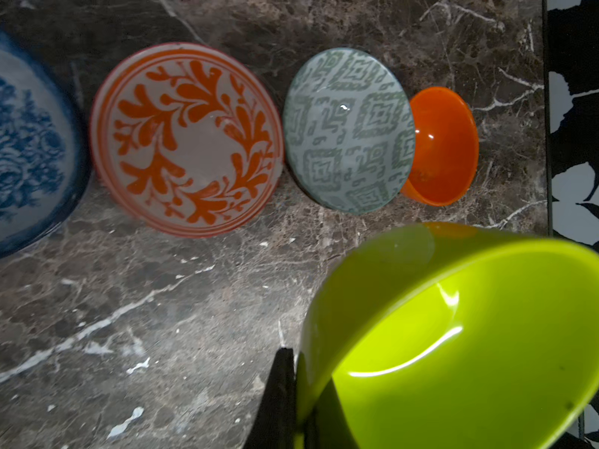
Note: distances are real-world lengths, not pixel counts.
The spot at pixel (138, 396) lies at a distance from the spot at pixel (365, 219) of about 0.271 meters.
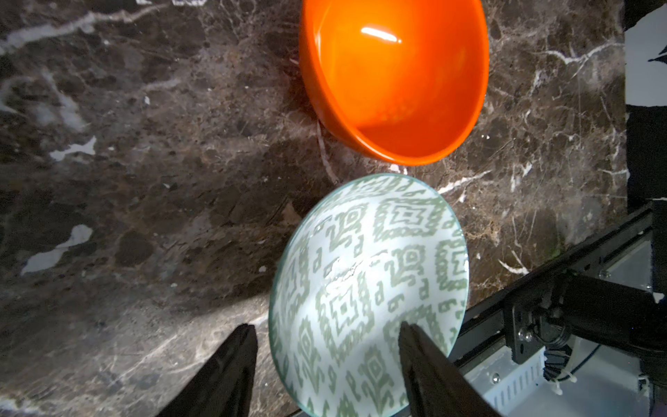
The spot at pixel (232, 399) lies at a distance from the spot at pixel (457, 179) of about 0.221 meters.
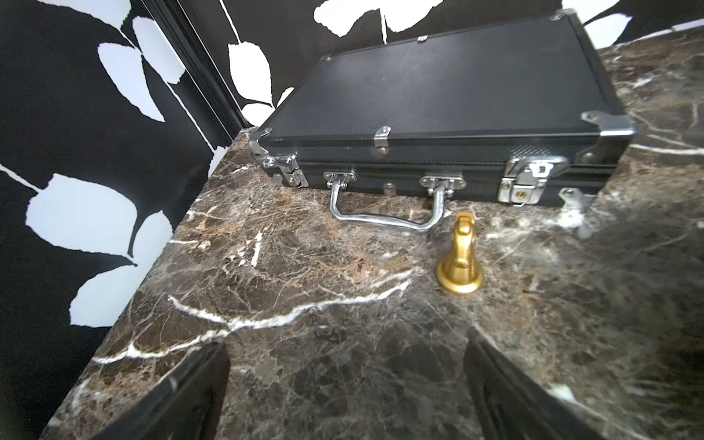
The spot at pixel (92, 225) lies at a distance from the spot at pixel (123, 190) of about 0.048 meters.
